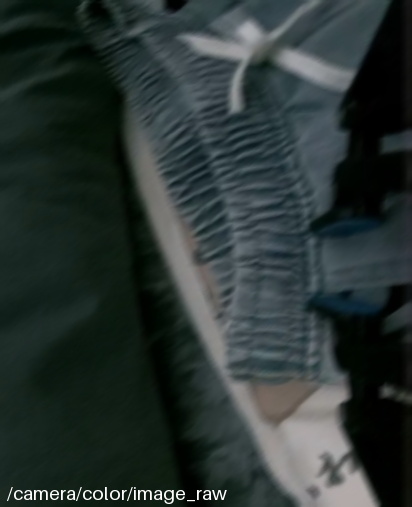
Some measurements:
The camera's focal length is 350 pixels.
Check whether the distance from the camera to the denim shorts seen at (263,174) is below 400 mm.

yes

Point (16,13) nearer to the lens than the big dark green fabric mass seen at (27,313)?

no

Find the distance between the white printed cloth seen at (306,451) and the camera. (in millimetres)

143 mm

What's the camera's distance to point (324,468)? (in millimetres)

134 mm

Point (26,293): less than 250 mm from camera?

yes

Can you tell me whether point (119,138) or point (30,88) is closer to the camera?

point (30,88)

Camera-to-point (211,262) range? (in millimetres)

175 mm

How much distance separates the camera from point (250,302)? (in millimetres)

155 mm

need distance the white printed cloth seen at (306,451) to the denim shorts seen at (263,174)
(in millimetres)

138 mm

